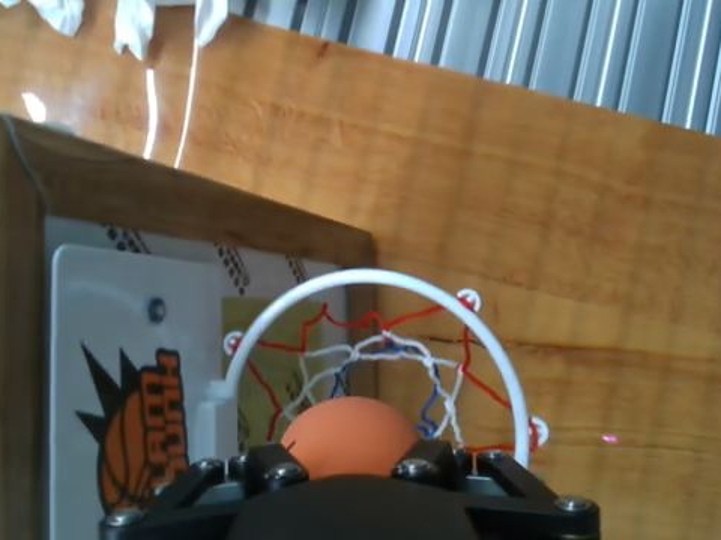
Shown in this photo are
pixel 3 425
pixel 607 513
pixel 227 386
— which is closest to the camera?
pixel 3 425

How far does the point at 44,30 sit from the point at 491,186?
0.38 metres

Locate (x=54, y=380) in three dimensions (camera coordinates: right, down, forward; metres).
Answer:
(-0.104, 0.038, 0.233)

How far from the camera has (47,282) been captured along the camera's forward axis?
0.23 m

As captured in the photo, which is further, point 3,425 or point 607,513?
point 607,513

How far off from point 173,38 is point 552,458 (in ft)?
1.49

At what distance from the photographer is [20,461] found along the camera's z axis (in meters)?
0.22

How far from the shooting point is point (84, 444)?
0.24m

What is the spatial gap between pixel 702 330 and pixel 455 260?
0.21 meters

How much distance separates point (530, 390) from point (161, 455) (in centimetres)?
34.3

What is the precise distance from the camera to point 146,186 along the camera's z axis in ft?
0.94

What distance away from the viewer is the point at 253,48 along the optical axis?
0.55m

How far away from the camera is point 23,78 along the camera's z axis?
0.53 metres

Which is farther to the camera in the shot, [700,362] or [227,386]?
[700,362]

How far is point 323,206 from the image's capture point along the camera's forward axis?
547mm

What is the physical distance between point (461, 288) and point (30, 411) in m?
0.38

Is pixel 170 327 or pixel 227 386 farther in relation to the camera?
pixel 227 386

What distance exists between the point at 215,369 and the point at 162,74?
30.7 cm

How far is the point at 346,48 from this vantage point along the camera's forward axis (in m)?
0.56

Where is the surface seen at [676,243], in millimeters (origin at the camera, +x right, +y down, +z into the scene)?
(264, -22, 569)

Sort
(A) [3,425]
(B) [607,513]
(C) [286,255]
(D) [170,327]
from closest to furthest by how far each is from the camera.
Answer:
1. (A) [3,425]
2. (D) [170,327]
3. (C) [286,255]
4. (B) [607,513]

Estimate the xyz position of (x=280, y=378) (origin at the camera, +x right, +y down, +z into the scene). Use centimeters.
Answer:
(-4.6, 6.2, 38.6)

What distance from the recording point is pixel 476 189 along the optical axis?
22.00 inches
